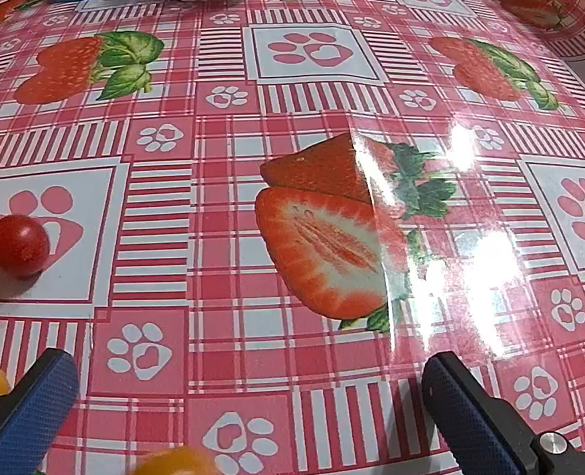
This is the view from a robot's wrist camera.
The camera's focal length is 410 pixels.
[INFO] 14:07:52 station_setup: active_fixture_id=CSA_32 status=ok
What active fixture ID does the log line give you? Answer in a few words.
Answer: CSA_32
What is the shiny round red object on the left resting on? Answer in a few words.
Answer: the patterned tablecloth
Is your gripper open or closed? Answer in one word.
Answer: Open
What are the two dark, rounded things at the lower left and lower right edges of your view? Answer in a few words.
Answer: your gripper's fingers
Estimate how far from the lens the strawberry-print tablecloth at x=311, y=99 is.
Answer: 19.1 cm
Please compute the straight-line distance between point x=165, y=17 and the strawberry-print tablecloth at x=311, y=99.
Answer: 13.4 cm
